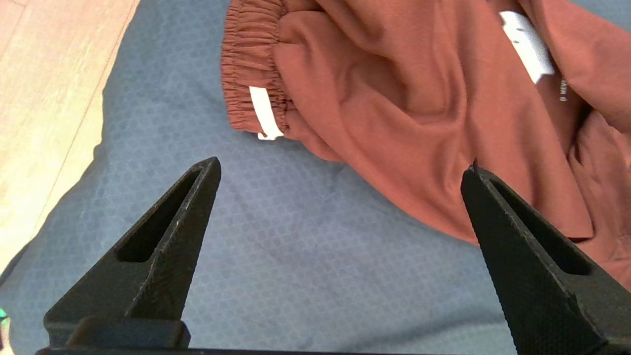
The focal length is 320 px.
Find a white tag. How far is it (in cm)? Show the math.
Pixel: (259, 95)
Opposite edges: (252, 86), (272, 140)
Apparent size = sqrt((272 - 252)^2 + (140 - 86)^2) = 58 px
Physical size: about 4.0 cm
Distance from the camera = focal length * physical size / apparent size = 320 * 4.0 / 58 = 22.1 cm
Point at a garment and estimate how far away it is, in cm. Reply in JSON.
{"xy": [415, 85], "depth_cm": 20.5}
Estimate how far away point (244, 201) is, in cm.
23.7
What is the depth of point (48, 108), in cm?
75.2
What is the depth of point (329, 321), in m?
0.247
